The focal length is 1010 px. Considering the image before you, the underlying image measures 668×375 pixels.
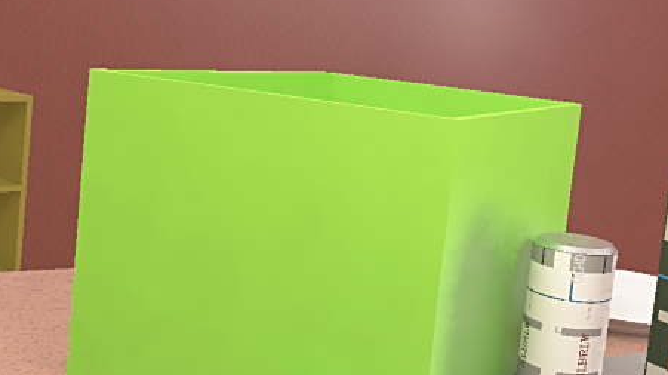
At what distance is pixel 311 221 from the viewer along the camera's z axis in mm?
630

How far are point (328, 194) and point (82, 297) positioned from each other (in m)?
0.20

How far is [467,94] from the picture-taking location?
0.97m

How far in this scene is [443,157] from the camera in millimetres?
590

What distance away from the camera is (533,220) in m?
0.81

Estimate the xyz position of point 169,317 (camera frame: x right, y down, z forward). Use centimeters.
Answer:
(-10.7, 8.5, 68.1)

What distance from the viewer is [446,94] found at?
38.38 inches

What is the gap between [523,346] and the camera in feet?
2.57

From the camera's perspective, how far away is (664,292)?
23.75 inches

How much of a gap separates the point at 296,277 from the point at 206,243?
67mm

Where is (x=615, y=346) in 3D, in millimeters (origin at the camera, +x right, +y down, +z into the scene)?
(266, 150, 944)

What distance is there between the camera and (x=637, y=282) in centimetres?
114.3

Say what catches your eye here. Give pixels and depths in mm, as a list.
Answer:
- can [566,317]: 755 mm
